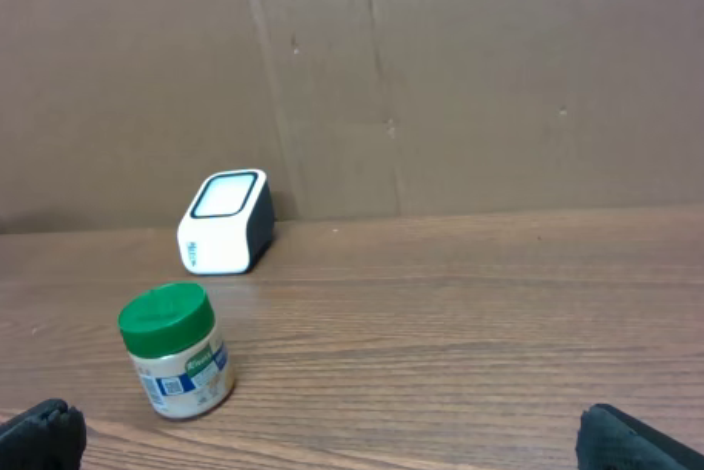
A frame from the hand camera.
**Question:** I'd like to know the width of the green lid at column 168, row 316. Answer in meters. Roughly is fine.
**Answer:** 0.06 m or so.

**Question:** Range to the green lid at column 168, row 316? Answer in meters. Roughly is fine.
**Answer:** Roughly 0.35 m from the viewpoint.

